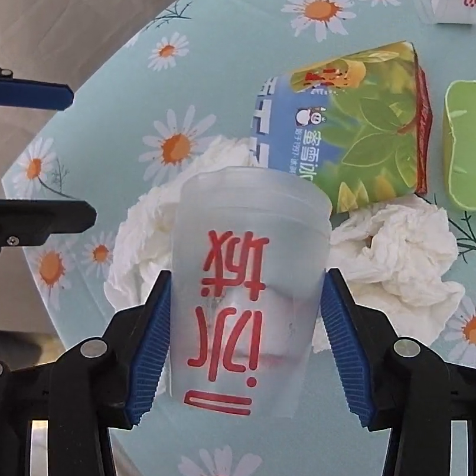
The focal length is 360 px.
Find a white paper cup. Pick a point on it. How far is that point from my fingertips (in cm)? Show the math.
Where the fingertips would meet: at (247, 289), depth ≈ 12.9 cm
White paper cup: at (250, 229), depth ≈ 10.5 cm
Ahead = object depth − fingertip depth = 10.5 − 12.9 = -2.4 cm
Right of the fingertips ≈ 0.1 cm
Down from the fingertips ≈ -2.5 cm
Straight-line distance = √(ahead² + right² + down²) = √((-2.4)² + 0.1² + (-2.5)²) = 3.5 cm
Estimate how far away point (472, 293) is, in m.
0.155
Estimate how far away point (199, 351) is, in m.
0.094
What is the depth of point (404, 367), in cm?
6.8
